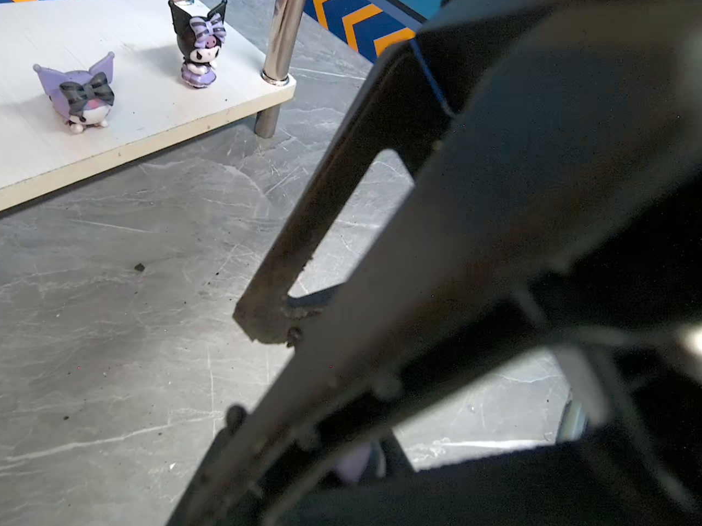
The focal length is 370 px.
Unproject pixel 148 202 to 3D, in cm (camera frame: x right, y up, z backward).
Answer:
(-18.1, 5.1, -30.4)

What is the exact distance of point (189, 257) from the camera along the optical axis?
292 mm

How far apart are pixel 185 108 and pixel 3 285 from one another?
0.181 m

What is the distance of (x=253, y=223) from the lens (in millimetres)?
337

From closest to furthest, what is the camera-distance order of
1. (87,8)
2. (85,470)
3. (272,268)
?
(272,268)
(85,470)
(87,8)

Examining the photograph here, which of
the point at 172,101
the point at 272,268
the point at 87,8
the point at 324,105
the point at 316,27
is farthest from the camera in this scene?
the point at 316,27

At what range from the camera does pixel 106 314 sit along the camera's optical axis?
242 millimetres

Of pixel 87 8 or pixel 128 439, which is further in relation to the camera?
pixel 87 8

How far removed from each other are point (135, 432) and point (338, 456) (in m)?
0.224

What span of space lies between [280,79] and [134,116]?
15.3cm

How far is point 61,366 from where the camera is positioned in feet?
0.708

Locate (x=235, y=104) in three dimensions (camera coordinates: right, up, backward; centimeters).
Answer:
(-10.7, 13.7, -31.8)

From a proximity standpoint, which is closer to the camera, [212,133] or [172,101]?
[172,101]

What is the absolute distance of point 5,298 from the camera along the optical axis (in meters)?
0.221

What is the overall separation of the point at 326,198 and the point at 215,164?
316mm

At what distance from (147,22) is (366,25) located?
1.519 feet

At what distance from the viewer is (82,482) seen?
19.4 centimetres

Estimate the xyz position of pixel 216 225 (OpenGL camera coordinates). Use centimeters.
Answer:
(-12.4, 3.2, -31.9)

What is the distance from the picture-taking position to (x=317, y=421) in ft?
0.155

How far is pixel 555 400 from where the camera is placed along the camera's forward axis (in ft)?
1.198

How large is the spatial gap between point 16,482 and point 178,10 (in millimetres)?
310

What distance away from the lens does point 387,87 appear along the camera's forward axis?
0.247 feet
